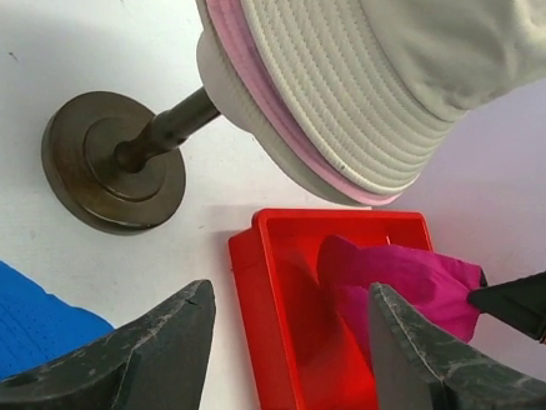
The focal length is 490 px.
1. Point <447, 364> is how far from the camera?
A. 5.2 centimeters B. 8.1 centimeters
B
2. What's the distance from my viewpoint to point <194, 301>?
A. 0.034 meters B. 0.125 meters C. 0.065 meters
B
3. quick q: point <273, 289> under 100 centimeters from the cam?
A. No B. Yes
B
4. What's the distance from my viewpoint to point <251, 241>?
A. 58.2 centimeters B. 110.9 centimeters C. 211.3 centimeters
A
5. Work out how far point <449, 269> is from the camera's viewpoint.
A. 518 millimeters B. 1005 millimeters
A
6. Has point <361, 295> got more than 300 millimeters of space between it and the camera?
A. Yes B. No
A
